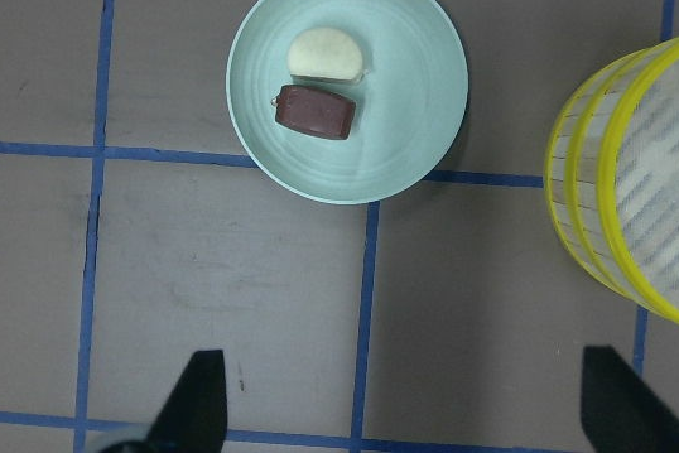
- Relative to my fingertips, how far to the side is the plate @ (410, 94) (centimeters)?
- 3.7 centimeters to the right
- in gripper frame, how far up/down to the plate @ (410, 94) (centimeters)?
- 7.1 centimeters up
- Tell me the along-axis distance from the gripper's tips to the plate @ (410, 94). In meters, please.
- 0.357 meters
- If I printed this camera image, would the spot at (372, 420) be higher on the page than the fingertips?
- no
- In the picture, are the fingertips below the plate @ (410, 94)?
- yes
